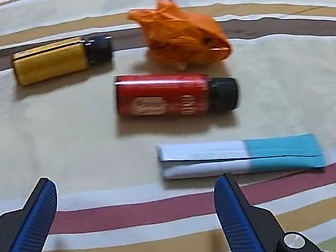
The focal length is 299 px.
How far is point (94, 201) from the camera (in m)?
0.141
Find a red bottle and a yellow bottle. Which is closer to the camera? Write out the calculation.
Red bottle: pixel (175, 94), depth ~ 16.0 cm
Yellow bottle: pixel (60, 59), depth ~ 19.5 cm
Depths: 16.0 < 19.5
Closer to the camera: red bottle
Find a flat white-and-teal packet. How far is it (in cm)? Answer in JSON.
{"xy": [243, 158], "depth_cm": 14.2}
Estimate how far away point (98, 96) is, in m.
0.191
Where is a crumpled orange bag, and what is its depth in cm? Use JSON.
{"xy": [184, 34], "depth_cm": 17.8}
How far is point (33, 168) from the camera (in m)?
0.156
